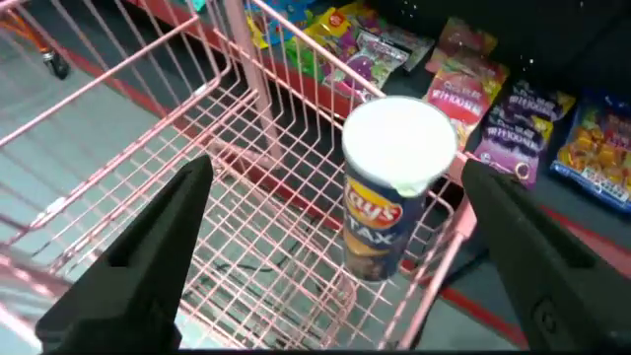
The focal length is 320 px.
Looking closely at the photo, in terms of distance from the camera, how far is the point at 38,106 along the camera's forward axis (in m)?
1.203

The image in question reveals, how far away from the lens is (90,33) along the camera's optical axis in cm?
114.4

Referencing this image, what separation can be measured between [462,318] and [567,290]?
0.940 m

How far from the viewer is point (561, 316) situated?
0.074 metres

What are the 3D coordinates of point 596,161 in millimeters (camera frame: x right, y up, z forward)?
(477, 40, 541)

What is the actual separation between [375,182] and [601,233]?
1.788 ft

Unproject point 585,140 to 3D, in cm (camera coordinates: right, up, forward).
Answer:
(47.1, 7.8, 55.8)

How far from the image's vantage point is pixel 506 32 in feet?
2.050

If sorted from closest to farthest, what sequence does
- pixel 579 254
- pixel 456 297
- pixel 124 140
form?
1. pixel 579 254
2. pixel 456 297
3. pixel 124 140

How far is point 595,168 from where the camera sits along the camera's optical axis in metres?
0.534

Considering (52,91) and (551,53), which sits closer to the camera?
(551,53)

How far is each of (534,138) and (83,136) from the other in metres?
1.351

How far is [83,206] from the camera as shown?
102.9cm

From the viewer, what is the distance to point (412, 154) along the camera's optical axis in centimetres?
18.5

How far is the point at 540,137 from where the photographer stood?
577mm

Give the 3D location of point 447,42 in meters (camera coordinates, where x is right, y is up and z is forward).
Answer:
(0.281, 0.307, 0.685)

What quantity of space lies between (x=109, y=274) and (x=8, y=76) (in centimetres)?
173.2

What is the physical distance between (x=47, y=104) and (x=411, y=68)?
1.356m

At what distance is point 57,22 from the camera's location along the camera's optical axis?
116.8 cm

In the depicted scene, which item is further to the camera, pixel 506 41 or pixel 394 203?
pixel 506 41

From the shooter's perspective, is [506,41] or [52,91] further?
[52,91]

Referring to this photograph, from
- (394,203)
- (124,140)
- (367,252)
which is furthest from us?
(124,140)

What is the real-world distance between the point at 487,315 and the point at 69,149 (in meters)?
1.443
